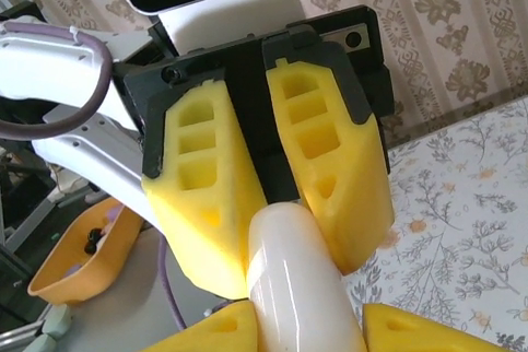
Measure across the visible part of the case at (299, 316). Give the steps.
True size ≈ 1.8 cm
Edge pixels: (258, 322), (353, 310)
Size in pixels = √((353 − 258)² + (322 − 310)²) = 96 px
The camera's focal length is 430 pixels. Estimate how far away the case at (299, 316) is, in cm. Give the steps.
Distance = focal length × true size / size in pixels = 430 × 1.8 / 96 = 8.1 cm
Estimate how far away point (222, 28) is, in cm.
16.4
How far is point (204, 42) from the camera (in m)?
0.167
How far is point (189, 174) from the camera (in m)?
0.113
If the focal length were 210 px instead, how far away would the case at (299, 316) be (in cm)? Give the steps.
Distance = focal length × true size / size in pixels = 210 × 1.8 / 96 = 3.9 cm
